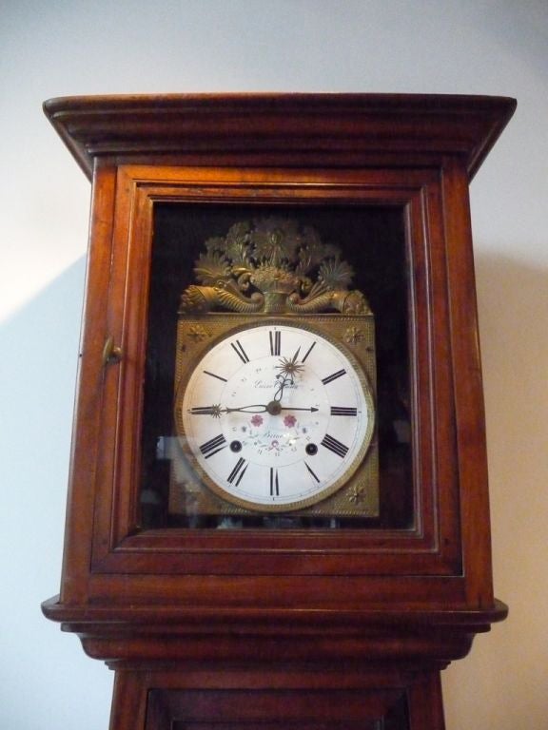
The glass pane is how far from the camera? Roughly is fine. 4 feet
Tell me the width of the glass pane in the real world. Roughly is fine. 1 foot
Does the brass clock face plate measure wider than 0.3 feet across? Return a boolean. true
